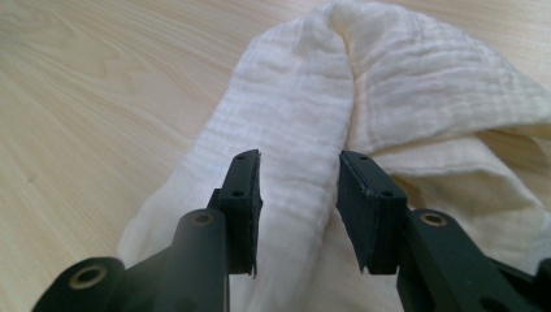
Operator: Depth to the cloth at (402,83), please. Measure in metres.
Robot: 0.122 m
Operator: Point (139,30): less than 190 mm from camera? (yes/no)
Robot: no
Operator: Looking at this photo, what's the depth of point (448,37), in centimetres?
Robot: 12.4 cm
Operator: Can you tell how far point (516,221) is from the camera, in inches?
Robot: 3.9 in
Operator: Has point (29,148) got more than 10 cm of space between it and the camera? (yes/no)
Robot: yes
